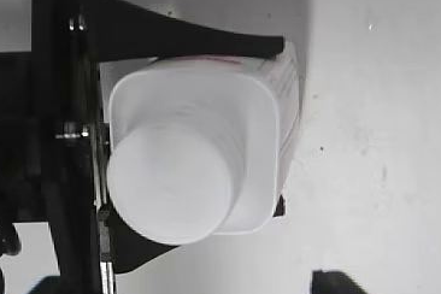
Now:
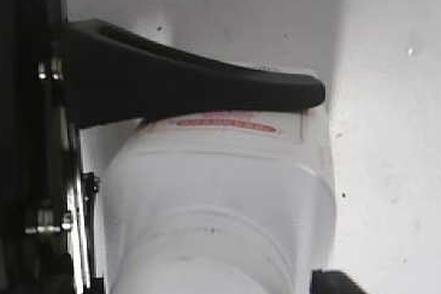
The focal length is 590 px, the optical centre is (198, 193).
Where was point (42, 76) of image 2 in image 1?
[71, 28]
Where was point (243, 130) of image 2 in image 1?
[214, 59]
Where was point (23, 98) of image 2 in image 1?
[58, 44]
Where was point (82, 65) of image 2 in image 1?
[100, 18]
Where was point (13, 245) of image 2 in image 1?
[46, 147]
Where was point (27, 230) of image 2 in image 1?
[56, 136]
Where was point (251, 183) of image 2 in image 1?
[214, 91]
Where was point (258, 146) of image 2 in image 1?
[222, 66]
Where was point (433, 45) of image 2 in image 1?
[385, 18]
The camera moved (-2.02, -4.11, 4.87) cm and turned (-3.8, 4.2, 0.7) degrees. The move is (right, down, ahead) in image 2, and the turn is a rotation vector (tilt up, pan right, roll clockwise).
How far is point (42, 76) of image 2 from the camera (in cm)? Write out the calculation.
Match in image 1: (71, 28)
Lens distortion: small
With the camera's turn undone = (71, 28) rotated by (3.8, -4.2, -0.7) degrees = (19, -17)
Disparity in y = -17 - 76 = -93 px
Pixels from centre = -17 - 193 = -210 px
Depth = (focal length * move down - pixels from centre * move ahead) / disparity = (590 * (-4.11) - (-210) * 4.87) / (-93) = (-2424.9 - (-1022.7)) / (-93) = -1402.2 / (-93) = 15.1 cm
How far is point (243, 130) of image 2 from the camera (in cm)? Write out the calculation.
Match in image 1: (214, 59)
Lens distortion: small
With the camera's turn undone = (214, 59) rotated by (3.8, -4.2, -0.7) degrees = (169, 17)
Disparity in y = 17 - 130 = -113 px
Pixels from centre = 17 - 193 = -176 px
Depth = (focal length * move down - pixels from centre * move ahead) / disparity = (590 * (-4.11) - (-176) * 4.87) / (-113) = (-2424.9 - (-857.12)) / (-113) = -1567.78 / (-113) = 13.9 cm
